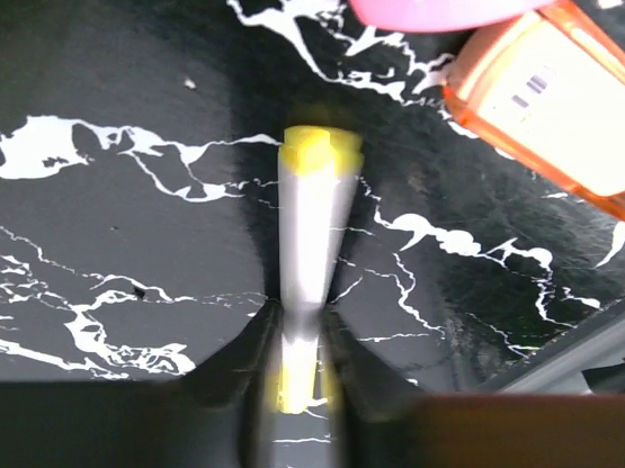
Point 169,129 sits 10.5 centimetres from the camera.
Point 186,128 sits 10.5 centimetres from the camera.
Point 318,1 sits 8.7 centimetres from the camera.
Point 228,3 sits 8.7 centimetres from the camera.
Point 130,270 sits 13.7 centimetres from the camera.
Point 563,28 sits 7.8 centimetres from the camera.
